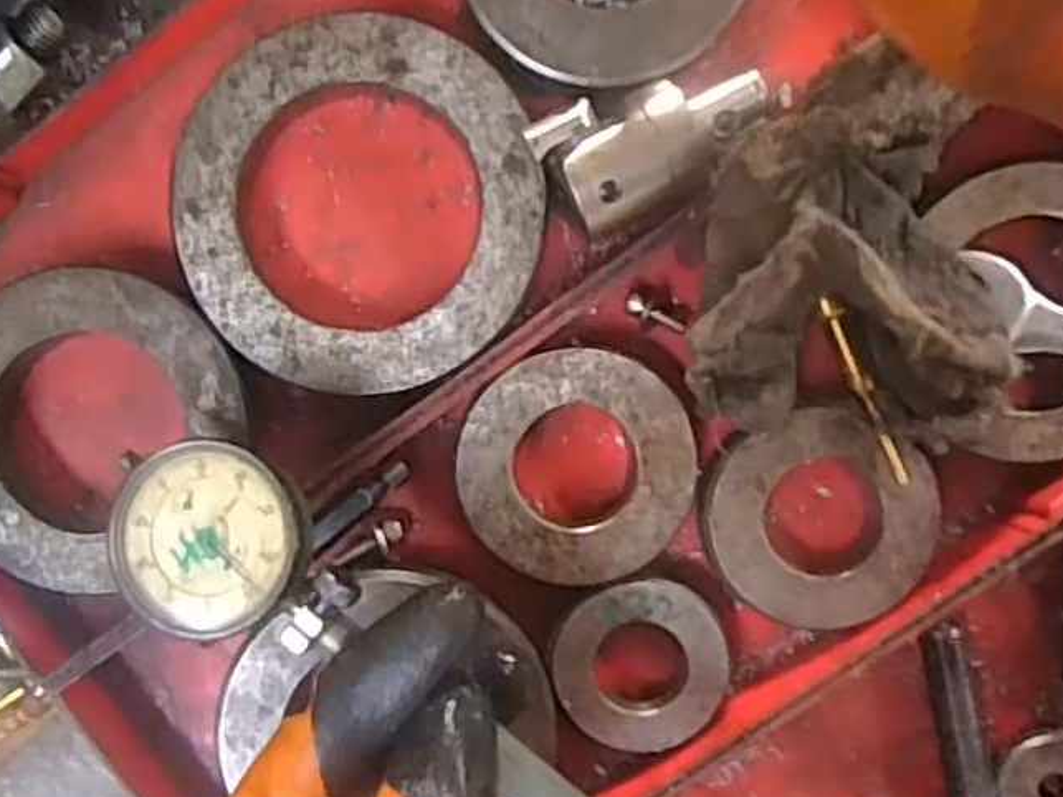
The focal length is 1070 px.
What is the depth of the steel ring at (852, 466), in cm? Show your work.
Endpoints: (699, 521), (941, 521)
True span ≈ 8.1 cm
Span in the image = 941 - 699 = 242 px
Distance from the camera = focal length · true span / span in the image = 1070 · 8.1 / 242 = 35.8 cm
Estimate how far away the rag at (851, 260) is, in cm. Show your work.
Endpoints: (885, 41), (885, 425)
True span ≈ 11.7 cm
Span in the image = 425 - 41 = 384 px
Distance from the camera = focal length · true span / span in the image = 1070 · 11.7 / 384 = 32.6 cm
